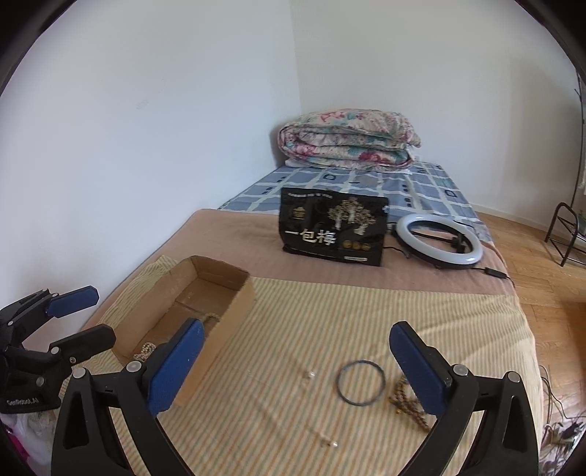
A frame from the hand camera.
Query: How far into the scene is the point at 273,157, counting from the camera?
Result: Around 119.0 cm.
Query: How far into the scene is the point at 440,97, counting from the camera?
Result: Around 98.3 cm.
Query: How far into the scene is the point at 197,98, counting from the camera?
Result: Around 60.0 cm.
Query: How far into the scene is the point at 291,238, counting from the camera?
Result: Around 50.6 cm.
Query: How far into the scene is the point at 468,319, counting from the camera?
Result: Around 30.3 cm.
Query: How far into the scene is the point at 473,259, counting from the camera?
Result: Around 40.0 cm.
